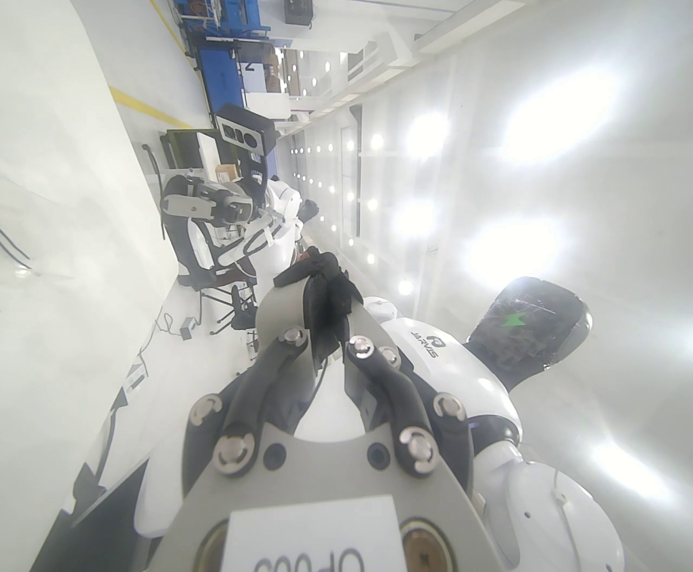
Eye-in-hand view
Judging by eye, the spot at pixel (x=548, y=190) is 4.24 meters from the camera.
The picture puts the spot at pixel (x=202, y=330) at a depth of 3.00 meters.
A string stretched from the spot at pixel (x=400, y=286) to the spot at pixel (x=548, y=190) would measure 4.25 meters.
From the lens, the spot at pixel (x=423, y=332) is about 0.49 meters away.
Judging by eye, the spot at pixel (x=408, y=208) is 6.96 meters from the camera.
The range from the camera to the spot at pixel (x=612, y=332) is 3.29 meters.
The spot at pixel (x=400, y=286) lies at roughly 7.78 meters from the camera.
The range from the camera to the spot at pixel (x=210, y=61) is 5.23 meters.
